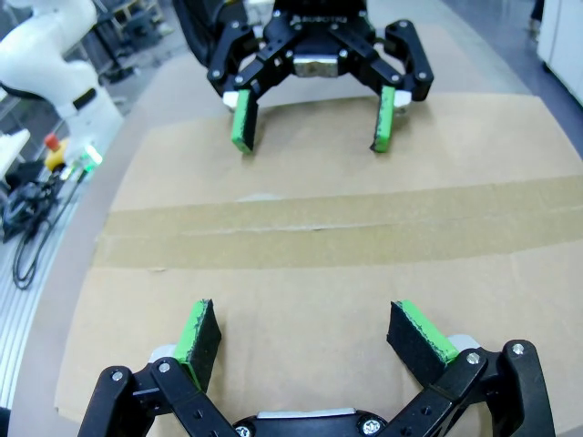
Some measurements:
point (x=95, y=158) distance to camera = 0.60 metres
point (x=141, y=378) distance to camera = 0.09 metres
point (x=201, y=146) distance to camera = 0.24 metres
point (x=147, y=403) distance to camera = 0.09 metres
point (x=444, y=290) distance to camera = 0.14 metres
